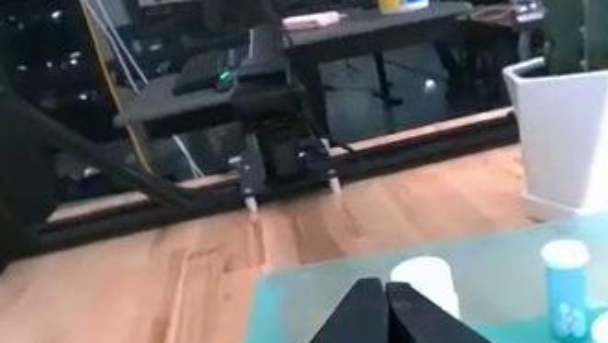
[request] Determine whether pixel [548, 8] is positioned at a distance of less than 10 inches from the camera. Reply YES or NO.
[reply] NO
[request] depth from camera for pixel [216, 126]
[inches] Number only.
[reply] 52
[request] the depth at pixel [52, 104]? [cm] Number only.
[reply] 345
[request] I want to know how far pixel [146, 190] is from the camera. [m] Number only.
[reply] 0.79
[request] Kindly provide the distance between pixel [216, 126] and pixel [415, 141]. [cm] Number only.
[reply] 59
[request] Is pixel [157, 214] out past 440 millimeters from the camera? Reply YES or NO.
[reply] YES
